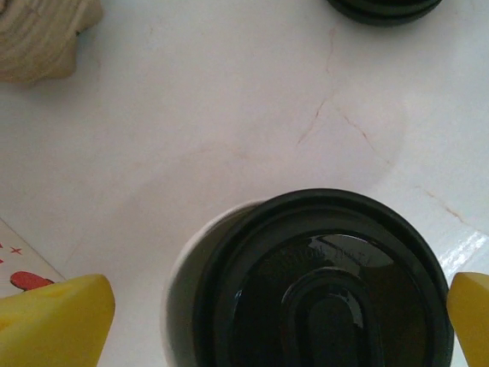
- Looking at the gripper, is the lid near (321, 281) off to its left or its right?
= right
